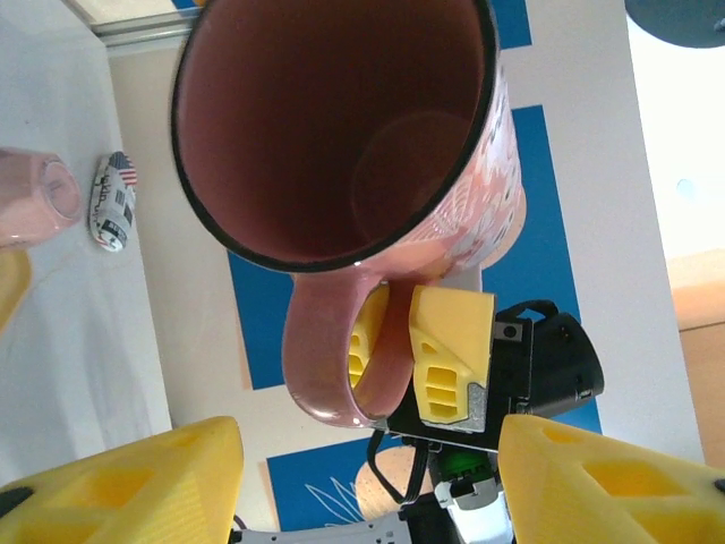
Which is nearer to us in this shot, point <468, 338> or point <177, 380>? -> point <468, 338>
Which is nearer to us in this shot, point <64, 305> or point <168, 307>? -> point <64, 305>
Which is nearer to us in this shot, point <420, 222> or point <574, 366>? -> point <420, 222>
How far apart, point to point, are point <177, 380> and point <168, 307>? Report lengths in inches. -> 5.1 in
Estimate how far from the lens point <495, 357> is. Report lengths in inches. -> 8.5 in
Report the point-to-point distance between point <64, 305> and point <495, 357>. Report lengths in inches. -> 19.6 in
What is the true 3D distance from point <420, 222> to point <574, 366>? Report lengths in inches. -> 8.3 in
